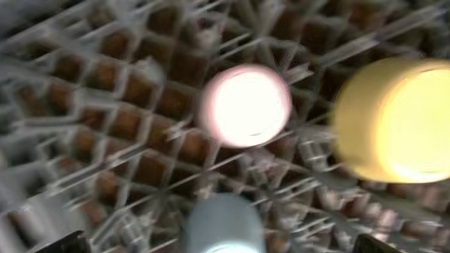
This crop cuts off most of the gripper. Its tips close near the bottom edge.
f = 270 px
**Question:** Which direction and how far sideways to align the fingertips with the cups? Report lengths in centimeters. No need to be exact. Reply in plain English.
**Answer:** 2 cm to the right, more or less.

**Question:** The cups relative to the end effector axis, up/down, as seen from the wrist camera? Report lengths in centimeters. No need to be exact. Reply in plain English.
**Answer:** 2 cm up.

**Question:** Would the hand remain short of the cups following a 5 cm forward move along its axis? (Y/N)
**Answer:** Y

